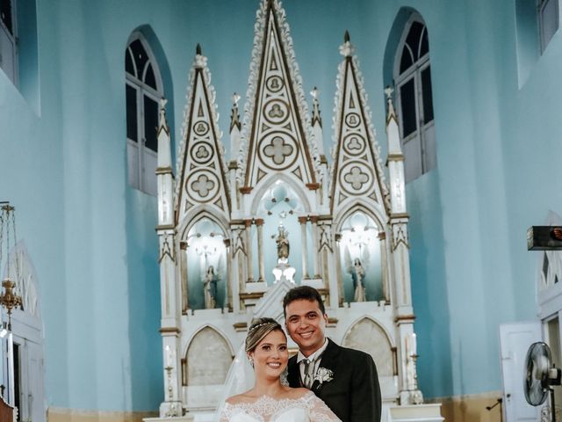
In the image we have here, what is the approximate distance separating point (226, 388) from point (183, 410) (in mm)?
7345

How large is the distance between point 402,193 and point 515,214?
5.12 feet

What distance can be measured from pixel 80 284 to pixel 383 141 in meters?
5.05

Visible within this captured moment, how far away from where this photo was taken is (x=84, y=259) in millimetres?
13289

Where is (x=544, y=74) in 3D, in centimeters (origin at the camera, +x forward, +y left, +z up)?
(1131, -295, 152)

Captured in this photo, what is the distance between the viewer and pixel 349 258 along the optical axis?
44.4 ft

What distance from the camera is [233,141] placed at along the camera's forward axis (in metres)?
13.7

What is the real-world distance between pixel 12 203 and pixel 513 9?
6.52 m

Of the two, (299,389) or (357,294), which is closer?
(299,389)

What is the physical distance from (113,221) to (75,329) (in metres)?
1.77

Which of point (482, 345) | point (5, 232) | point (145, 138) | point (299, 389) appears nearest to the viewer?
point (299, 389)

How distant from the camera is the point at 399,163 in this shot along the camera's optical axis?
13508 millimetres

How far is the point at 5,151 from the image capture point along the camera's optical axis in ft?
35.6

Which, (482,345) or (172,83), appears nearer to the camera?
(482,345)

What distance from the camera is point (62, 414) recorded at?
12.1 meters

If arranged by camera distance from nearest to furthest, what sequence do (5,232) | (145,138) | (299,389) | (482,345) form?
(299,389), (5,232), (482,345), (145,138)

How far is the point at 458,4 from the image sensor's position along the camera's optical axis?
14.1 m

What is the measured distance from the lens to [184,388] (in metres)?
13.2

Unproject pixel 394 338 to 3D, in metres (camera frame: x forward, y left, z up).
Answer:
(13.16, -1.48, -1.66)

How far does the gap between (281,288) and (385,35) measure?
488 cm

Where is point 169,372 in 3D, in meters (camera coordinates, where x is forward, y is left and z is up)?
(12.94, 1.42, -2.06)

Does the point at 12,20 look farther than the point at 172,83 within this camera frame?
No

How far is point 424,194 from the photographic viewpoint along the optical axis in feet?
47.5
